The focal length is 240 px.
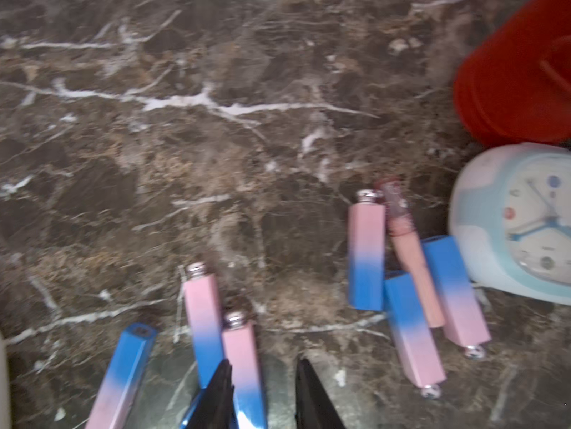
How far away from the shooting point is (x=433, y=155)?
0.685ft

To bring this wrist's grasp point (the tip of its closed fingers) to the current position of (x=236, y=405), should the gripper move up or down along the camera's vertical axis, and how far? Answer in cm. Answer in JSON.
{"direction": "down", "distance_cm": 7.0}

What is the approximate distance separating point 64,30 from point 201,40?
0.126 metres

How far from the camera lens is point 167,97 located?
198 millimetres

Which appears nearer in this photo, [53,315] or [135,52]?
[53,315]

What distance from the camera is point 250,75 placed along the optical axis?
0.205 meters

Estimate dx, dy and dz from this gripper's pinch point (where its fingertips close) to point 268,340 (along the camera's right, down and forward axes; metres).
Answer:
(-0.005, 0.040, 0.090)

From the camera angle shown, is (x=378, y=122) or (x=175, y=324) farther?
(x=378, y=122)

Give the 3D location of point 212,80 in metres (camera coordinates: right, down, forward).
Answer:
(-0.064, -0.107, 0.202)

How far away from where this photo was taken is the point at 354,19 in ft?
0.708

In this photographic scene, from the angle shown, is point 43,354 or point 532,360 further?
point 532,360

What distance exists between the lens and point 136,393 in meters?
0.174

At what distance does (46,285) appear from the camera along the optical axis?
176 mm

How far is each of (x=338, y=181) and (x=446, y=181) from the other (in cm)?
8.7

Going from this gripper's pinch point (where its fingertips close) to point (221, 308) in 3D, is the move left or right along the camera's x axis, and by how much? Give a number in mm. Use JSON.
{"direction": "left", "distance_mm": 41}

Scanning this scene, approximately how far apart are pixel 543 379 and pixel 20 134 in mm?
456

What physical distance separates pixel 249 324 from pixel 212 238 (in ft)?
0.221

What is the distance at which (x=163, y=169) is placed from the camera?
7.55 inches

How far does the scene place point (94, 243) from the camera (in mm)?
182

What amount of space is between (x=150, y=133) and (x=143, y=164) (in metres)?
0.026

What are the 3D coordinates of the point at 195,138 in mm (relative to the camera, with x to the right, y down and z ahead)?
(-77, -60, 196)

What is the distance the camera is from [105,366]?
174mm

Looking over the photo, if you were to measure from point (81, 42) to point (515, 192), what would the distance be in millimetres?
362

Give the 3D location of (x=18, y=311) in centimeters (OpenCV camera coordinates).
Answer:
(-21.6, 7.3, 17.3)

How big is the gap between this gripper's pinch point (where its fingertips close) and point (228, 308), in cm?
9.9
